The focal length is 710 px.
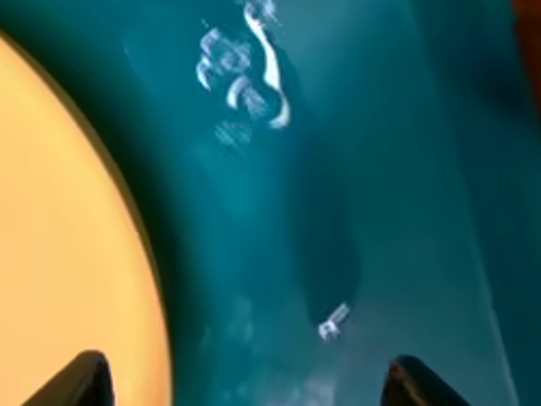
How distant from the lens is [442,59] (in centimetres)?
14.2

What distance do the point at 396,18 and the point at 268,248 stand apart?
0.059 meters

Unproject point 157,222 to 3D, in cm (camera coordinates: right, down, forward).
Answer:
(-2.7, 0.4, 16.8)

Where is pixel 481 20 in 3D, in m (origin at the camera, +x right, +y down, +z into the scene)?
(0.040, -0.035, 0.134)

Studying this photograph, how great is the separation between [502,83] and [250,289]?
0.073 meters

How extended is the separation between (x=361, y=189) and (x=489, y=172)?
0.088ft

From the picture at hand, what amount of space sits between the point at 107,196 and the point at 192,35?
42mm

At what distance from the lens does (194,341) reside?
17.5cm

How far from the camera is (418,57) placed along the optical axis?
144 millimetres

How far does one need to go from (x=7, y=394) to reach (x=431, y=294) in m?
0.113

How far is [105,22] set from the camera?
0.509ft

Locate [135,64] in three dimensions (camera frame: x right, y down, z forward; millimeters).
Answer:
(-31, -32, 157)

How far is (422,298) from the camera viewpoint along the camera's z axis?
16.0 cm

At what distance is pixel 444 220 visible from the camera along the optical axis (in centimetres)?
15.4

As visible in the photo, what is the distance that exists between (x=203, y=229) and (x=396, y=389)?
0.084m

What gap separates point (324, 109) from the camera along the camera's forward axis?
0.152 meters

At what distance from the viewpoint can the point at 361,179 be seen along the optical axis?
0.155 meters

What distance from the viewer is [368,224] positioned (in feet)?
0.516
